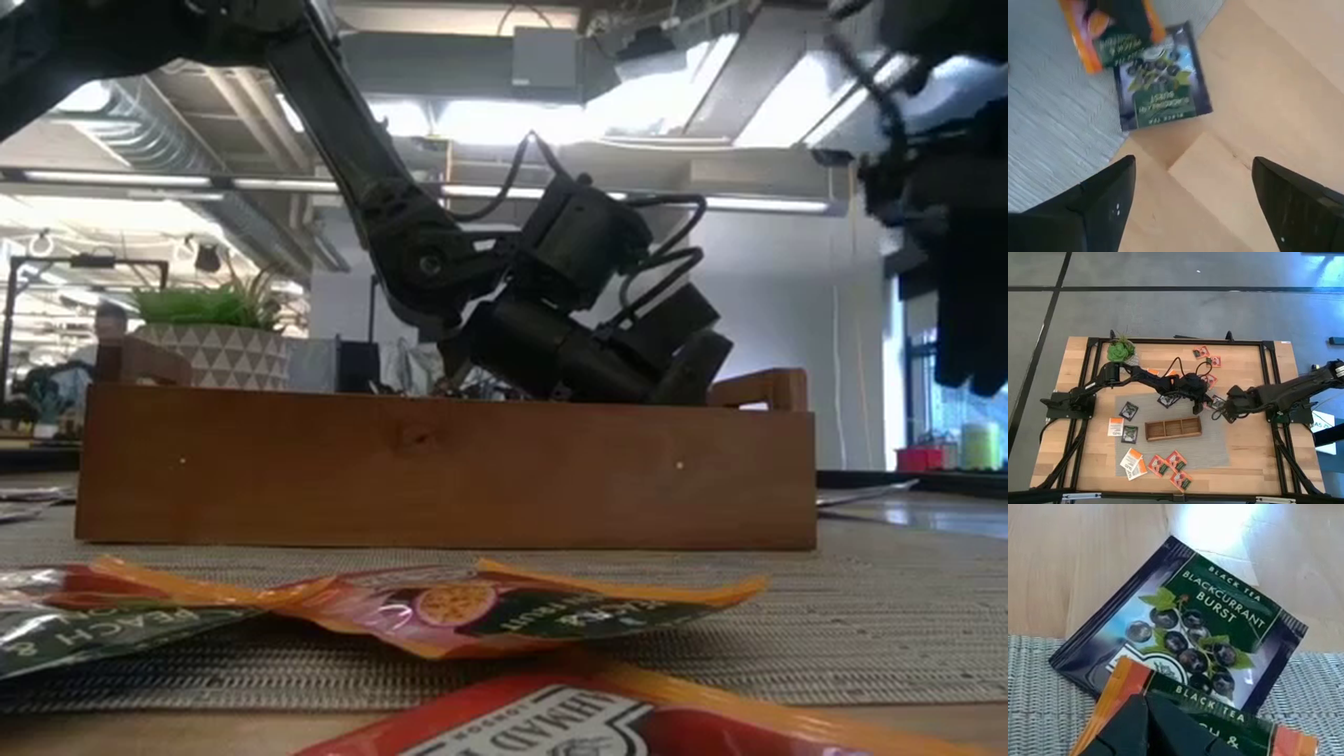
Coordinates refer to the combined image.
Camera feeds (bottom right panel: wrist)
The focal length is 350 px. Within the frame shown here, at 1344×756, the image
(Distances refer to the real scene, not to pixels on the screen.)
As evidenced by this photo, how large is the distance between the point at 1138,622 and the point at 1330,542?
15.2cm

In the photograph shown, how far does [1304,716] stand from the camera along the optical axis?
0.133 m

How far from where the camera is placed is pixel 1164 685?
0.113 m

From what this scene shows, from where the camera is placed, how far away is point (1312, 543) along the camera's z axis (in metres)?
0.221

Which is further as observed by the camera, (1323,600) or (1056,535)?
(1323,600)

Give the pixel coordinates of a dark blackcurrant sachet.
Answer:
(1183, 629)

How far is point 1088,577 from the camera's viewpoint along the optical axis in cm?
14.2

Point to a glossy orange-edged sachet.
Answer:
(1220, 735)

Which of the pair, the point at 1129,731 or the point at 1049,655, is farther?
the point at 1049,655

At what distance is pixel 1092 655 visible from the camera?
11.6 centimetres

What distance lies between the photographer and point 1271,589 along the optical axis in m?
0.178

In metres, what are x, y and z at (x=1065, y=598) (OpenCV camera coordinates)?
(-0.042, -0.012, 0.130)

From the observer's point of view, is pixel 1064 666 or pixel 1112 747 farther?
pixel 1064 666

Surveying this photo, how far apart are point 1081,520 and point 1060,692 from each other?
9.4 cm

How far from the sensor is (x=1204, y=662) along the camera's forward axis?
126 mm

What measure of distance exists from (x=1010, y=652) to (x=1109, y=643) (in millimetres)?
33

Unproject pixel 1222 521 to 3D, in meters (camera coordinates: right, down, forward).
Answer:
(0.025, -0.060, 0.209)

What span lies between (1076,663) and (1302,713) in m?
0.081

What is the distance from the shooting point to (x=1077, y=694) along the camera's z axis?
107 mm
